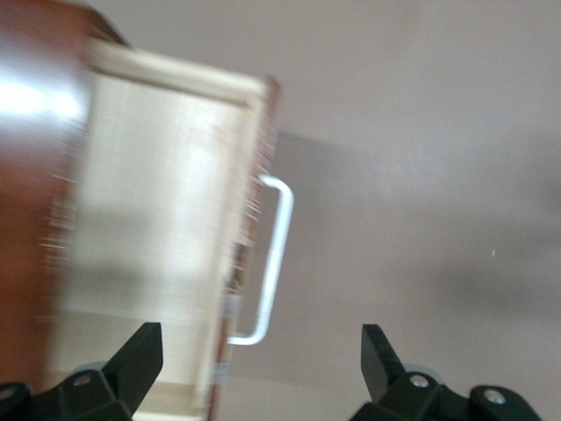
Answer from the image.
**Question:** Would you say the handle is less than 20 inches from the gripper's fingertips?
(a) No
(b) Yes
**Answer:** (b)

